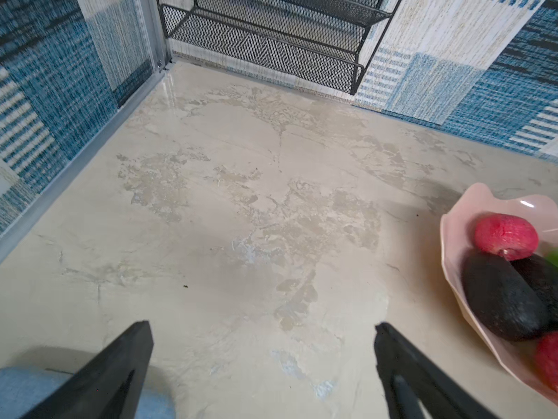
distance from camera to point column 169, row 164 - 33.6 cm
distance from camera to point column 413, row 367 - 7.8 cm
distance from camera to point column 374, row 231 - 34.4 cm
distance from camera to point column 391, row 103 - 52.0 cm
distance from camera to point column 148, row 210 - 29.3 cm
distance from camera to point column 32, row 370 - 17.7 cm
